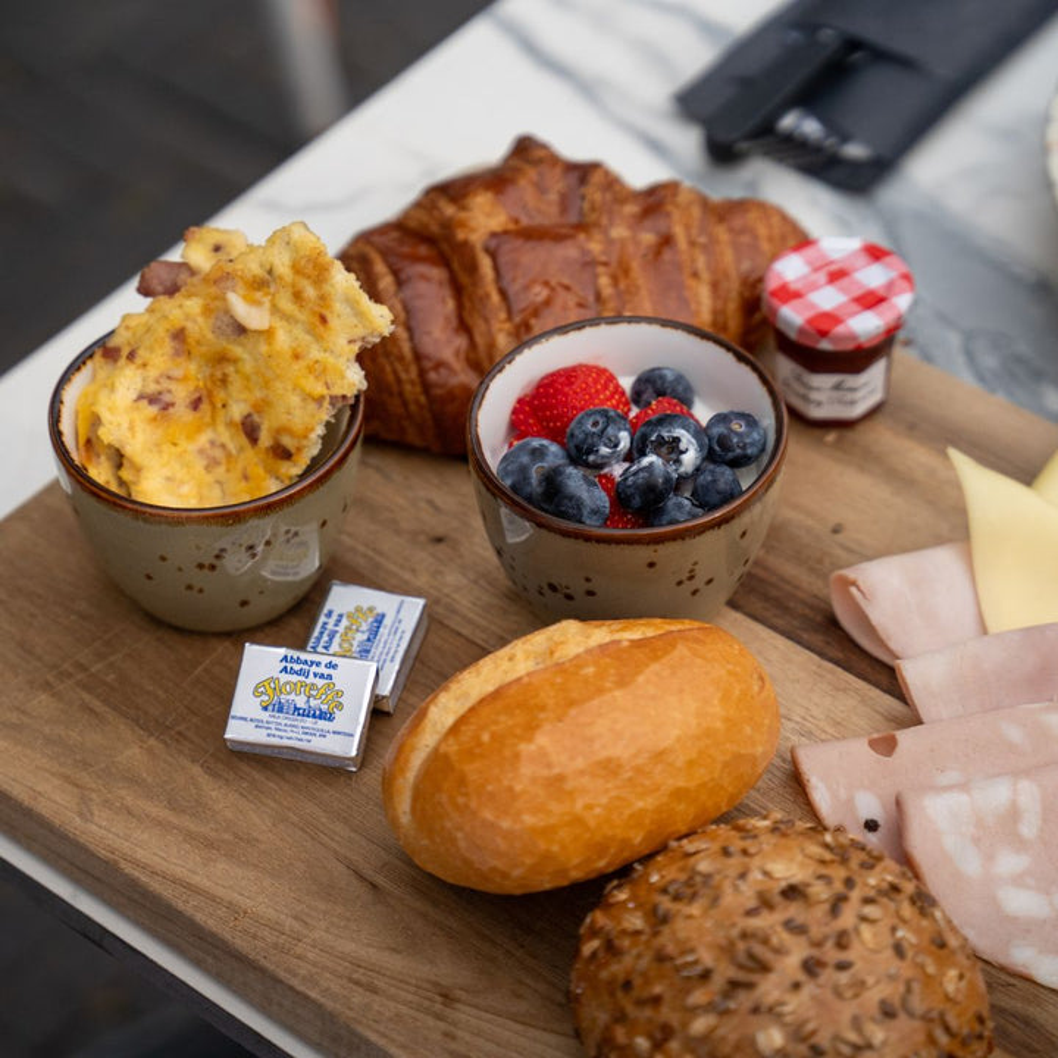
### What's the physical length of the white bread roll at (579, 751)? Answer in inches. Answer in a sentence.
It comes to about 3.8 in.

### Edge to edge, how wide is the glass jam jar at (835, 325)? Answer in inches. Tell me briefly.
Looks like 1.5 in.

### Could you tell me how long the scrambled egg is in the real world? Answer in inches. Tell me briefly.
Around 3.3 in, longest side.

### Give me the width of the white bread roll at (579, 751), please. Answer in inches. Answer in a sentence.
I'd put it at 2.3 in.

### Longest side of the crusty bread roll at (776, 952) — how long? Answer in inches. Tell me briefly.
Approximately 3.5 in.

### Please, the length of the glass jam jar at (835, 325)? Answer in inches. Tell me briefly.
Somewhere around 2.2 in.

